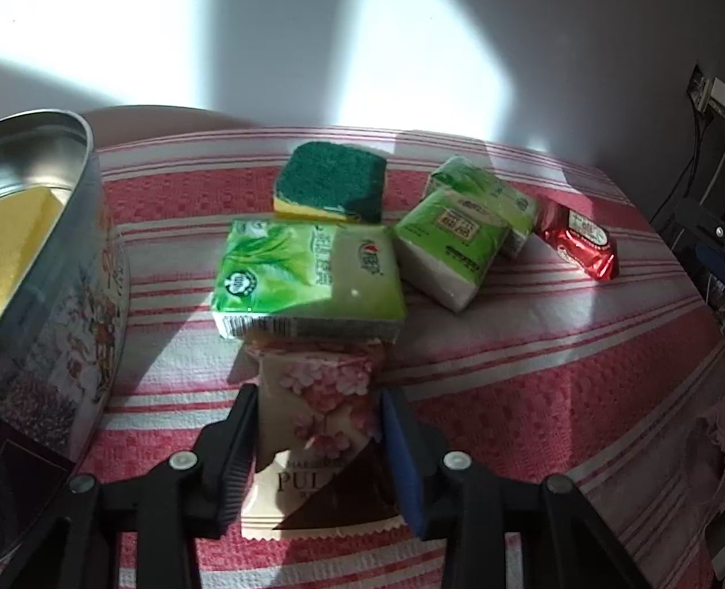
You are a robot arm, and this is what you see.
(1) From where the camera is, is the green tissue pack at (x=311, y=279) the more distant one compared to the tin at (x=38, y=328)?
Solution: Yes
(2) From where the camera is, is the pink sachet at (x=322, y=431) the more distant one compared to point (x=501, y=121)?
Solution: No
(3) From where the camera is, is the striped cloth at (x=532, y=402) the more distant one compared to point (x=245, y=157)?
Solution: No
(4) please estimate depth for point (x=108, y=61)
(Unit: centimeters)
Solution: 17.0cm
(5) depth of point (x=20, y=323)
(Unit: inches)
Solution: 2.2in
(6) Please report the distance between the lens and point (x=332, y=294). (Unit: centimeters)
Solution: 12.7cm
